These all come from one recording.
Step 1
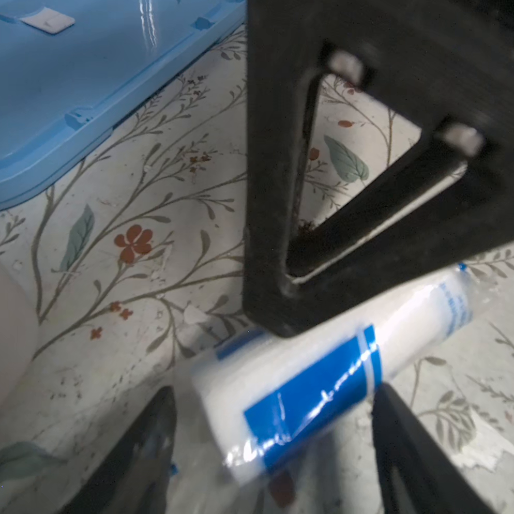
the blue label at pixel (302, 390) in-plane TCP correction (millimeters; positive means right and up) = [+8, +8]
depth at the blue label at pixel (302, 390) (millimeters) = 89
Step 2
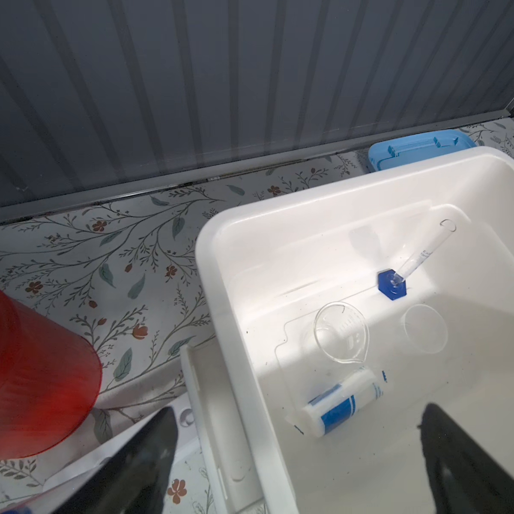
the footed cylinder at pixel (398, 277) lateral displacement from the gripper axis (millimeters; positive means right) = +138
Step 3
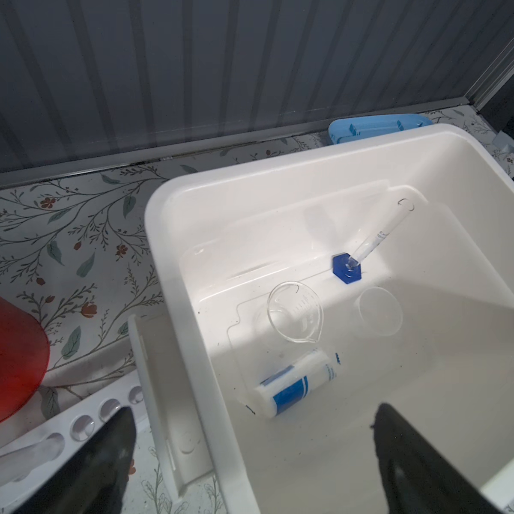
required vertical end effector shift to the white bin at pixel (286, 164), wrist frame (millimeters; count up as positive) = +48
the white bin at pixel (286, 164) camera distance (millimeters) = 224
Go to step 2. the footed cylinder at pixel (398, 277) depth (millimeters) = 384
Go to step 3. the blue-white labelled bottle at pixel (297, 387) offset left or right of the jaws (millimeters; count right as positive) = +45
